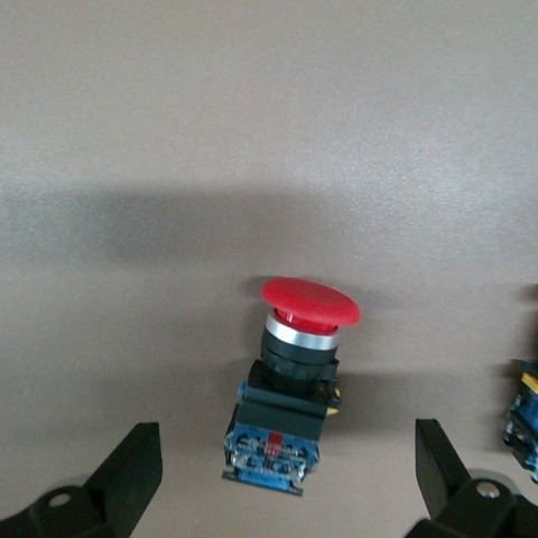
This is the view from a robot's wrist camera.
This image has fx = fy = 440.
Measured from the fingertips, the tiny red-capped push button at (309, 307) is 1.9 inches away.
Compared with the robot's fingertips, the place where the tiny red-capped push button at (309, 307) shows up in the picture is higher.
